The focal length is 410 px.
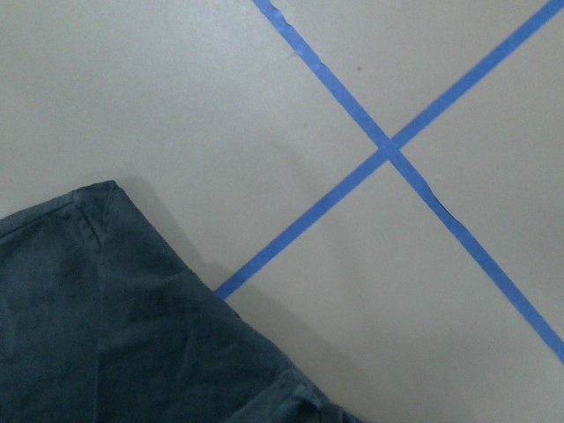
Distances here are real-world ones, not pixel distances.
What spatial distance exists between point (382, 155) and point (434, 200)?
0.047 meters

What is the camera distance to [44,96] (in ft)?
0.954

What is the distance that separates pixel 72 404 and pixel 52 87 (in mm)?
216

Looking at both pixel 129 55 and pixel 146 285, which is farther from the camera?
pixel 129 55

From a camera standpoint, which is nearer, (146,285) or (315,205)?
(146,285)

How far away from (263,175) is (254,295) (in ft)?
0.271

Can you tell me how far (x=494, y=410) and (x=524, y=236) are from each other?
0.117 meters

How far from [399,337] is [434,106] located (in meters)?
0.159

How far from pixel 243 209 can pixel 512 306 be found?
192mm

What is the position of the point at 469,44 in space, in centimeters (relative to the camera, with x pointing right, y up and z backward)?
(12.8, 11.4, -28.0)

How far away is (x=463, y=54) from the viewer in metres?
0.280

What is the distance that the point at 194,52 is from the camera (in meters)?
0.288

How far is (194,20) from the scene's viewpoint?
28.9 centimetres

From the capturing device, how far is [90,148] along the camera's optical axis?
28.7cm

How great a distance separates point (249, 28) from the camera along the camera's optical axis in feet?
0.942

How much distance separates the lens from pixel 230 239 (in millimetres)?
280

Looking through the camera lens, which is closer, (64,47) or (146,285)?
(146,285)

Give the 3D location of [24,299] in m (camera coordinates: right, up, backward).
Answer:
(-0.173, -0.060, -0.271)

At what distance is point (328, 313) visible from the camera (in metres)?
0.276

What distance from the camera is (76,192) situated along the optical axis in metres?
0.274

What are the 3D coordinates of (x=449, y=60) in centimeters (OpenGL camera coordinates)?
(11.5, 10.3, -28.0)
